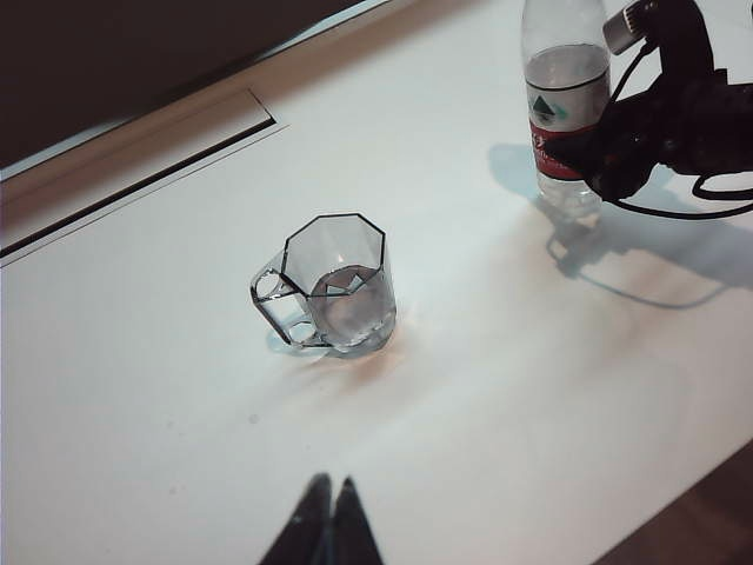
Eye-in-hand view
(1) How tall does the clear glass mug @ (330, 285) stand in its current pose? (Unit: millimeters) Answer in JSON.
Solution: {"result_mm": 104}
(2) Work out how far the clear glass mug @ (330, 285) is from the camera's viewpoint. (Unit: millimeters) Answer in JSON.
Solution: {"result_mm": 466}
